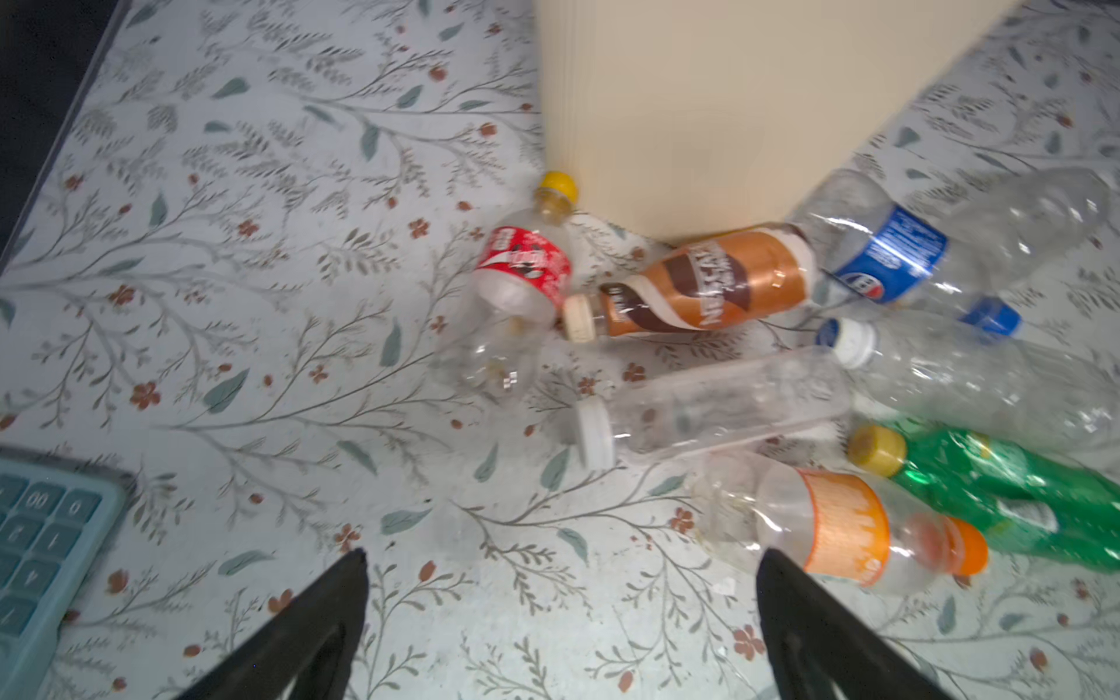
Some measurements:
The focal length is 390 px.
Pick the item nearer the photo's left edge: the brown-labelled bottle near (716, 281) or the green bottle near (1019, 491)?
The brown-labelled bottle

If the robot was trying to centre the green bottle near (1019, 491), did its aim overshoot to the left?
Yes

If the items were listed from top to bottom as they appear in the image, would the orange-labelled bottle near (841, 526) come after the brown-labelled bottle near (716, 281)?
Yes

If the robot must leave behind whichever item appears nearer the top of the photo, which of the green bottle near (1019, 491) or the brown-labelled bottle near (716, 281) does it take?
The green bottle

